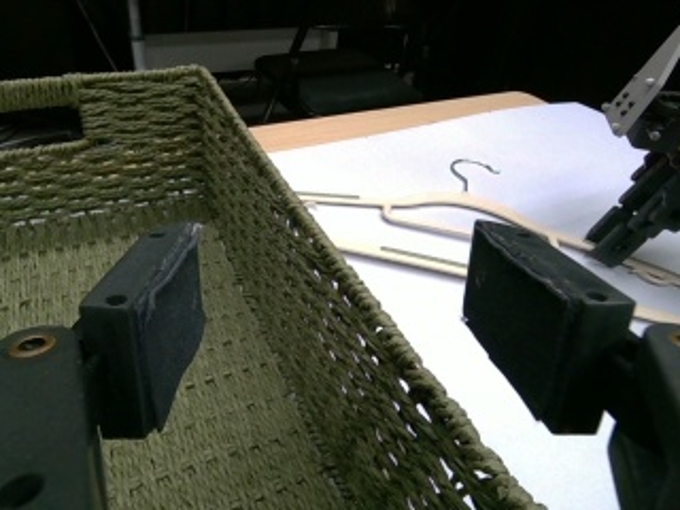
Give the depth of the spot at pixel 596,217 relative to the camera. Around 480 mm.
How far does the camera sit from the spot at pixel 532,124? The spot at pixel 532,124 sits about 645 mm away.
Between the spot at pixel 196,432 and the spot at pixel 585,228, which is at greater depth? The spot at pixel 585,228 is more distant.
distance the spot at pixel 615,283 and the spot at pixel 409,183 They're about 203 mm apart.
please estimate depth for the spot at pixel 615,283 Maybe 403 mm.
